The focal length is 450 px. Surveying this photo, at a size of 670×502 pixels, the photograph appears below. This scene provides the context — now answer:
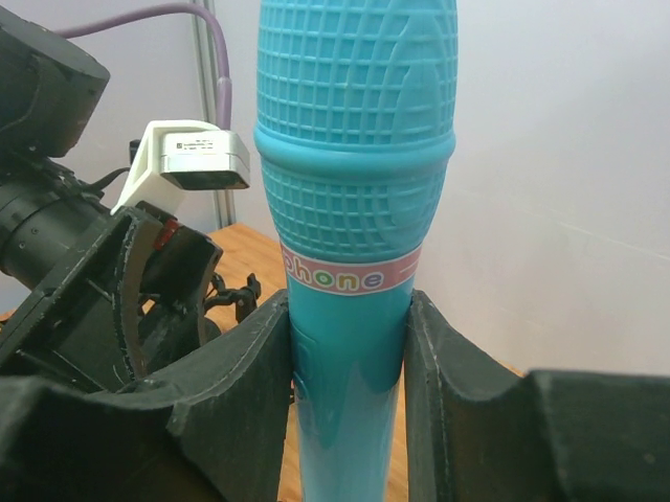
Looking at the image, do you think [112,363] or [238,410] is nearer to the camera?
[238,410]

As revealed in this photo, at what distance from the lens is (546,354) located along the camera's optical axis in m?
0.589

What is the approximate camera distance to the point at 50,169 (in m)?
0.265

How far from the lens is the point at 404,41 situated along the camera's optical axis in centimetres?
7.6

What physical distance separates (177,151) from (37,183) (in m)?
0.081

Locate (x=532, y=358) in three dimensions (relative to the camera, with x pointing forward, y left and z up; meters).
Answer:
(0.609, -0.276, -0.150)

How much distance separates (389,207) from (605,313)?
535 mm

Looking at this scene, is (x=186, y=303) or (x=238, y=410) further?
(x=186, y=303)

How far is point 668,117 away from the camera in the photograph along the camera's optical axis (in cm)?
40.8

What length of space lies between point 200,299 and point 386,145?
0.248m

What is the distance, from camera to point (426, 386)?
7.3 centimetres

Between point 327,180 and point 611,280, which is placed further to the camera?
point 611,280

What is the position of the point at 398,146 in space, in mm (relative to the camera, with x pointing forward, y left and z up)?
(83, -12, 19)

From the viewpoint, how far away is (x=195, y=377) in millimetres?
80

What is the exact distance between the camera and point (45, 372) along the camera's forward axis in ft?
0.662

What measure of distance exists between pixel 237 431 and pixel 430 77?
0.237 feet

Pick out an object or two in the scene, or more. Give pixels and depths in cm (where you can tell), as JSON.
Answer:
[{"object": "light-blue microphone", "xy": [352, 157], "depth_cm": 8.3}, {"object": "pink label band", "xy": [352, 274]}]

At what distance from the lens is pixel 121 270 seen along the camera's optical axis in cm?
20.1
